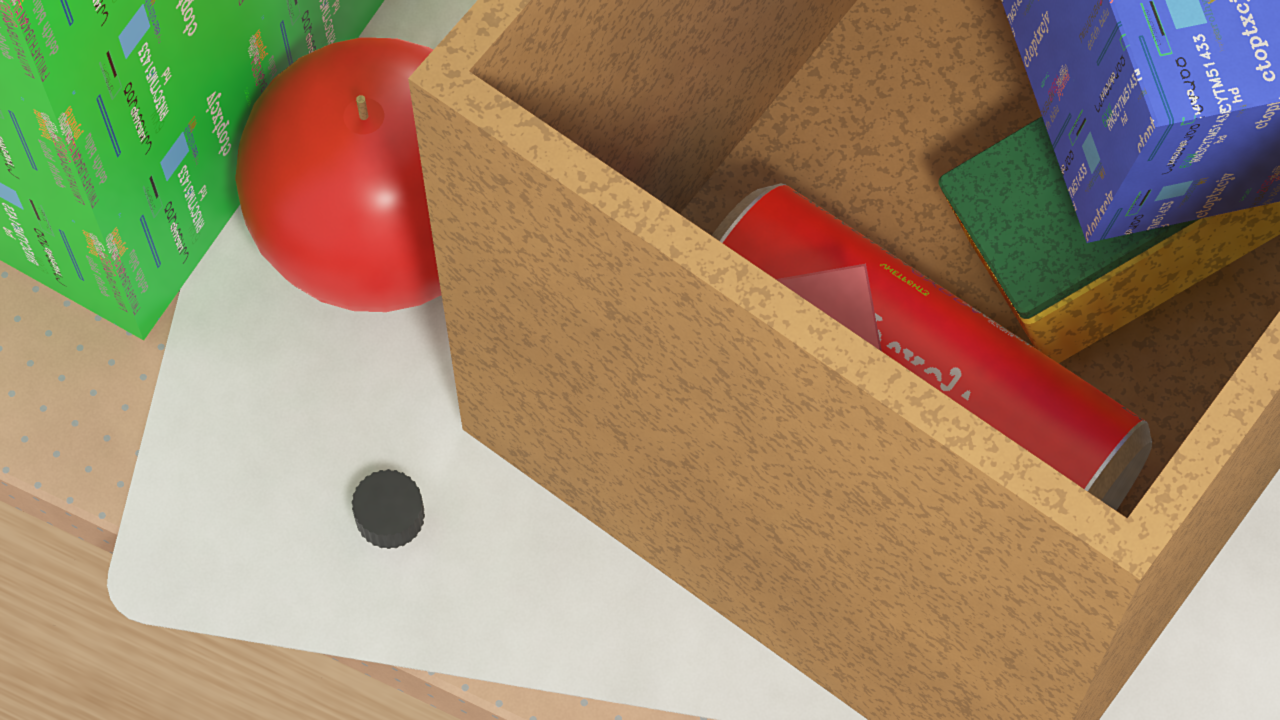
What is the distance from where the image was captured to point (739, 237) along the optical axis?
84.8 centimetres

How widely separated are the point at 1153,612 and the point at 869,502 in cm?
9.6

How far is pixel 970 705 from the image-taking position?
30.69 inches

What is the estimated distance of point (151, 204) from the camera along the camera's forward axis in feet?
2.785

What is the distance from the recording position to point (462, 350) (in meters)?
0.823

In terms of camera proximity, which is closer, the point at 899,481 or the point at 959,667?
the point at 899,481

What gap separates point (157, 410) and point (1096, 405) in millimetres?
277

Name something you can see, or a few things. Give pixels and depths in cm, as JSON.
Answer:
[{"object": "cap", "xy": [388, 509], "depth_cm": 86.4}]

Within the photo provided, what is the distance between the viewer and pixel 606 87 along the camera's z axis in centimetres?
77.6

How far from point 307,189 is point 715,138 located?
5.07 inches

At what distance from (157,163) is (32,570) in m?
1.076

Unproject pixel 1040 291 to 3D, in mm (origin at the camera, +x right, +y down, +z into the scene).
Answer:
(114, -19, 847)

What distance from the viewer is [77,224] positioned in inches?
32.73

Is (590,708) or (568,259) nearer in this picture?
(568,259)

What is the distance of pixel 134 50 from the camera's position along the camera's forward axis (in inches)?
30.95

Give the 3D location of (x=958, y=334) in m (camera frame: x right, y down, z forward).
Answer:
(0.089, -0.007, 0.836)

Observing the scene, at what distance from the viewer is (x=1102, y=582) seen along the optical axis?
2.137ft
